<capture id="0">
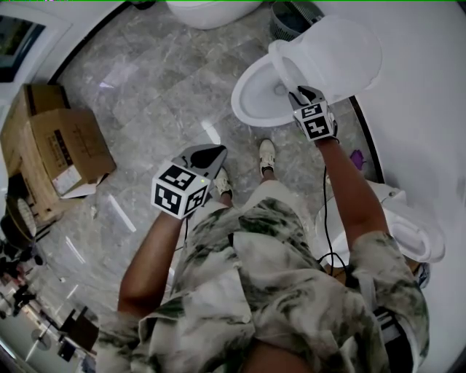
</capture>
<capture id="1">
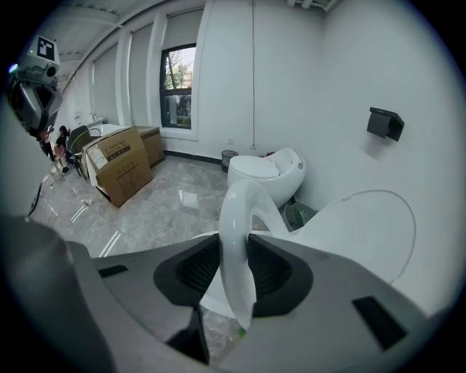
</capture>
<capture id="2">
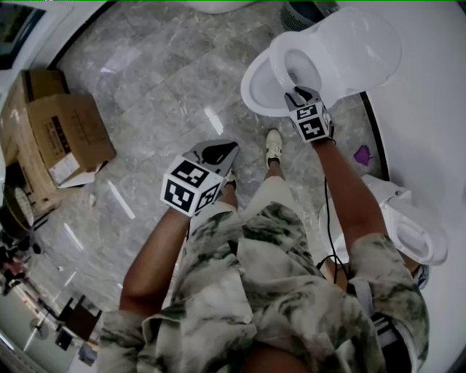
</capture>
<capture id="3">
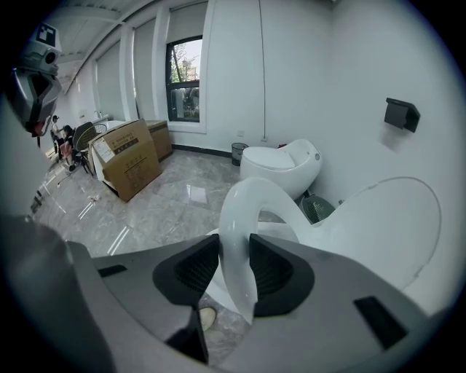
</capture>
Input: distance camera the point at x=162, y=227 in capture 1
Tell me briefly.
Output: Estimated at 0.8 m.
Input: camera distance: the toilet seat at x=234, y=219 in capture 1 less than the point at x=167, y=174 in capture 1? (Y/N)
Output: Y
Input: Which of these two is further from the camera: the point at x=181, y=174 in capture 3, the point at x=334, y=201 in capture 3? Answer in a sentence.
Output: It would be the point at x=181, y=174 in capture 3.
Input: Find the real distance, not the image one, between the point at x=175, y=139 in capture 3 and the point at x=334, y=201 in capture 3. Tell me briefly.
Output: ~2.3 m
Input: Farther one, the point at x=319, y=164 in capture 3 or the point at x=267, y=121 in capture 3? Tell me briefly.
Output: Farther: the point at x=267, y=121 in capture 3
